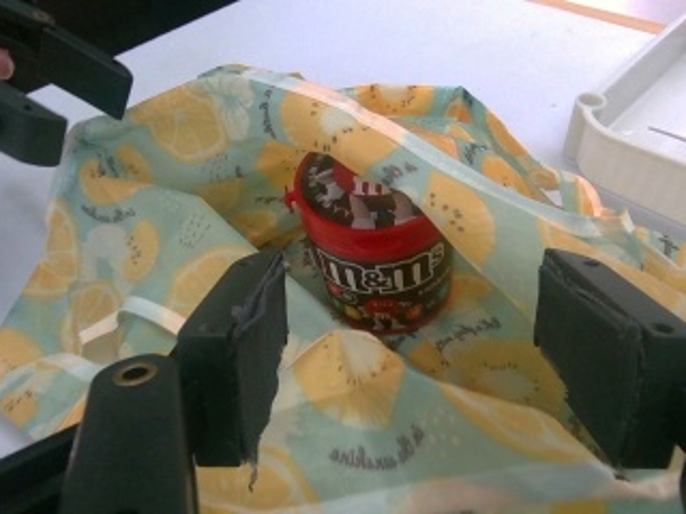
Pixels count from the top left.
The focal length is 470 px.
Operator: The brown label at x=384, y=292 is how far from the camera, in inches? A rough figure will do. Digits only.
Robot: 7
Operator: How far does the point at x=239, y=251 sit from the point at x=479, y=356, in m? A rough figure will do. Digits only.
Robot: 0.11
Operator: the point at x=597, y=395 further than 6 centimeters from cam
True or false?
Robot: True.
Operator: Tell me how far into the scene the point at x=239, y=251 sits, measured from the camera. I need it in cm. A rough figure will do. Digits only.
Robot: 20
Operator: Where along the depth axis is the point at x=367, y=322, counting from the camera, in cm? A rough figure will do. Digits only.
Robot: 21
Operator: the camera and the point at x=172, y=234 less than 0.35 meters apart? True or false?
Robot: True.
